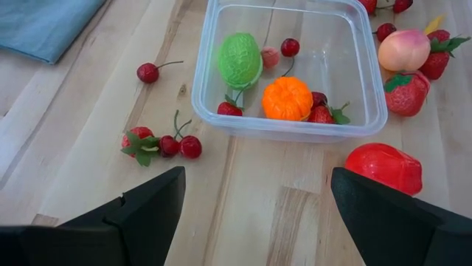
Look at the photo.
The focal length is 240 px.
which is closer to the gripper's fingertips, the glossy red fruit near 384,166 or the smooth peach ball near 405,50? give the object's name.
Answer: glossy red fruit
which is closer to the gripper fingertips, the dark red cherry near 290,48 or the bumpy green fruit near 240,60?
Answer: bumpy green fruit
Tell me which is closer to the gripper's fingertips, the ribbed orange ball near 287,99 or the textured strawberry near 407,91.
Answer: ribbed orange ball
